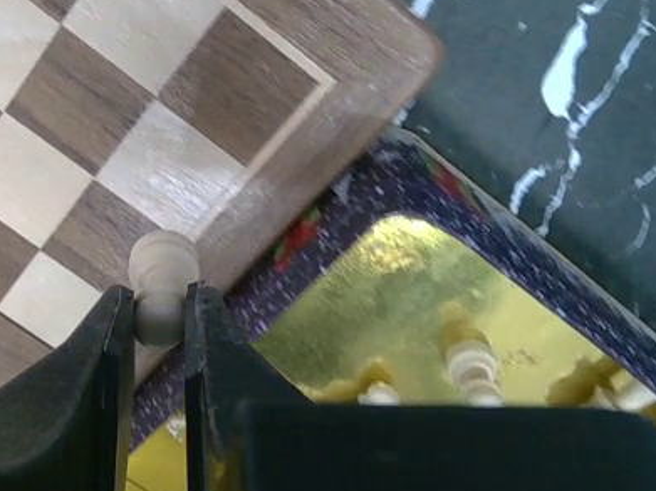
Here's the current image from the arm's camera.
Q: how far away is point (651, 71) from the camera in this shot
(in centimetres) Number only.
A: 21.6
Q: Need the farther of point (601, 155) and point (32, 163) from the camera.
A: point (601, 155)
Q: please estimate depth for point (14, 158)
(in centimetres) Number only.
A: 19.2
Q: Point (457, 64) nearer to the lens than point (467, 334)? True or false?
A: true
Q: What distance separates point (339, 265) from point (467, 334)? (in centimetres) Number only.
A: 4.9
